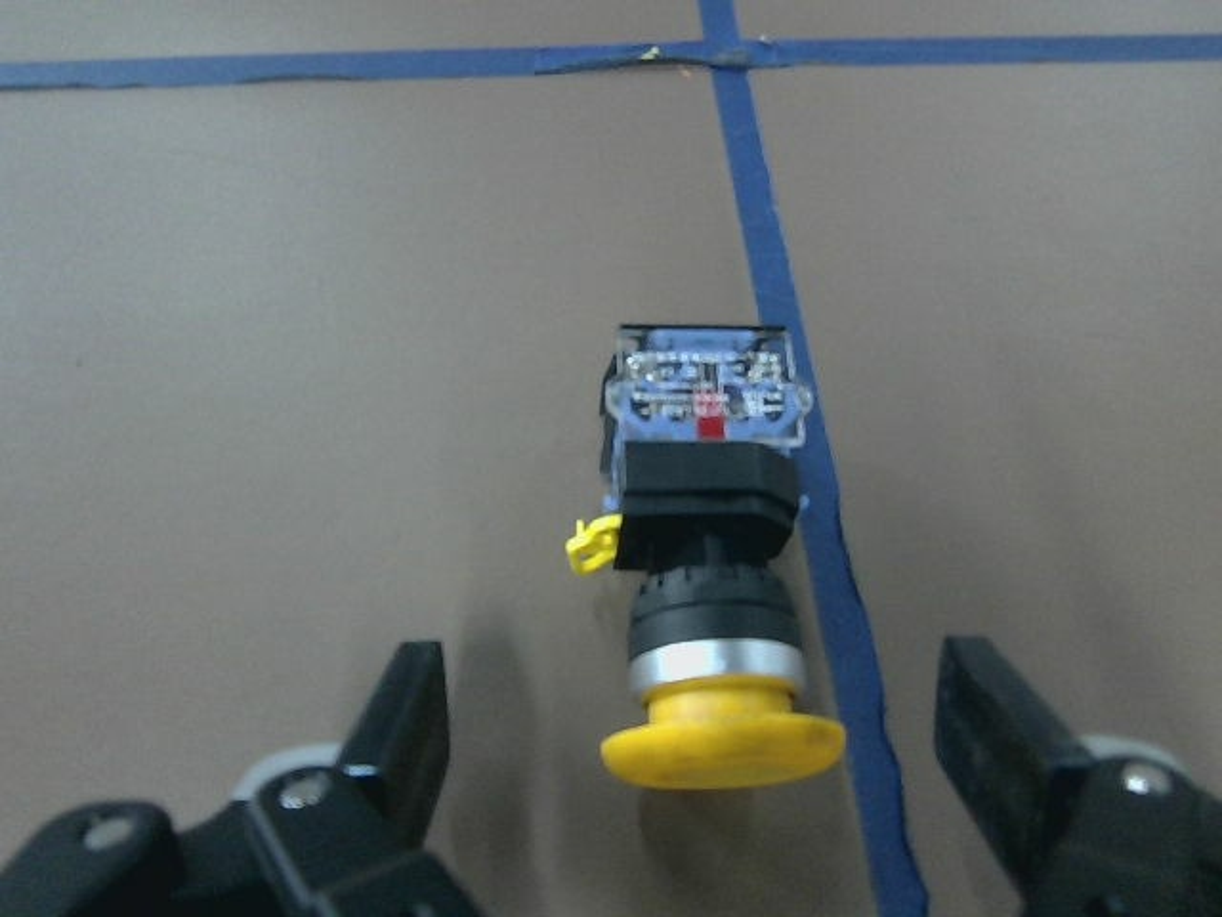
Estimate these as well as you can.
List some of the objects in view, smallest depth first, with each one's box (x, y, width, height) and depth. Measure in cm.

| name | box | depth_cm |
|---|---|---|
| yellow push button switch | [601, 674, 245, 115] | 13.0 |
| blue tape | [701, 0, 227, 917] | 15.4 |
| blue tape | [0, 32, 1222, 58] | 23.6 |

